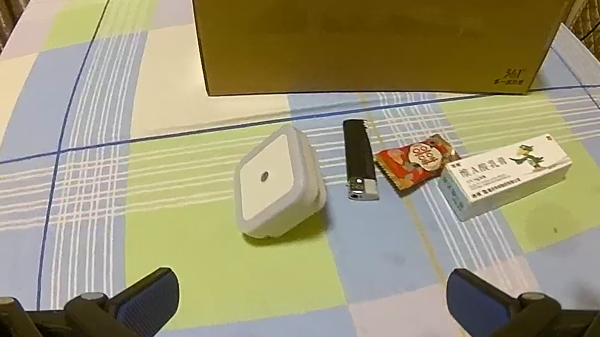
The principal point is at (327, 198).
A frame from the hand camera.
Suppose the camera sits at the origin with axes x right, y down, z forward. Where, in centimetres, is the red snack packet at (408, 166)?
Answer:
7.5, -0.4, 32.0
